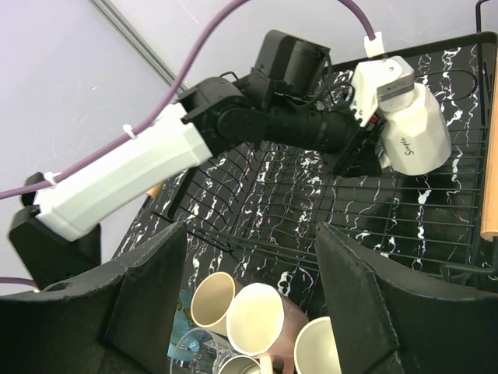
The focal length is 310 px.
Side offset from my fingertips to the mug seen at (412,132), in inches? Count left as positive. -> -7.7
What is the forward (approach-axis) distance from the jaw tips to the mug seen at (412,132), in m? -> 0.205
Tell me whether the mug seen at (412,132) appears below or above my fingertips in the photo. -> above
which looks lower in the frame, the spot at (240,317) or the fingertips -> the spot at (240,317)
